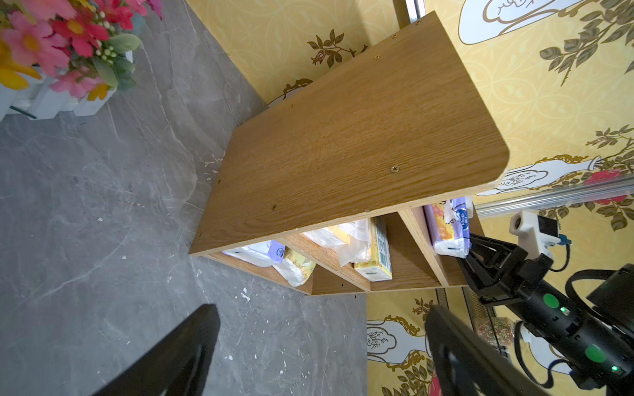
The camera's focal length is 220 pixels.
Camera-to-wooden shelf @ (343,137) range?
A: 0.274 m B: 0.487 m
A

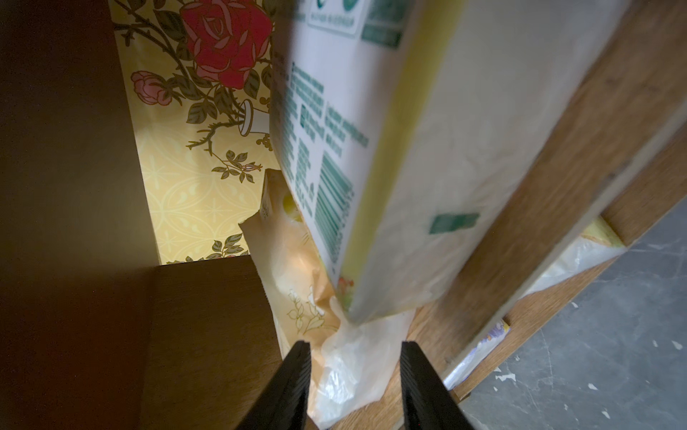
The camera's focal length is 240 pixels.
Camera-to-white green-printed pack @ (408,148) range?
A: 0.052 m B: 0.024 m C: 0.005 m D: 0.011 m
A

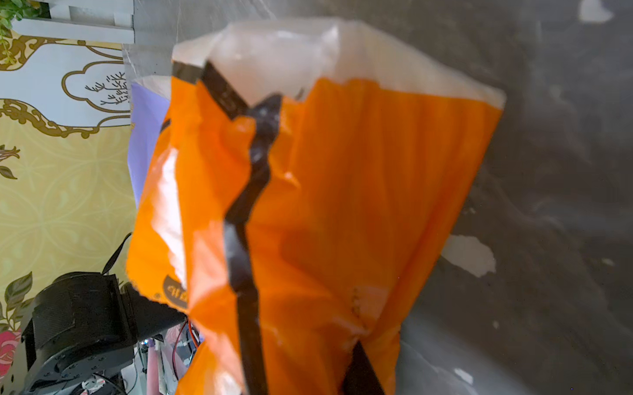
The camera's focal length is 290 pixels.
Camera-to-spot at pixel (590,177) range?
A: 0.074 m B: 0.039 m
A

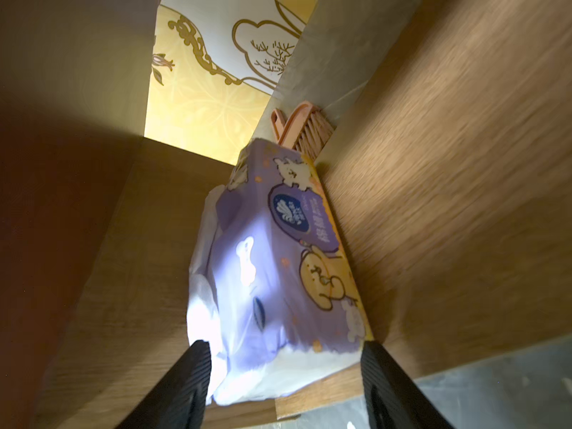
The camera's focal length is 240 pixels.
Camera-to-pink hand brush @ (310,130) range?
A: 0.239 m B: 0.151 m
A

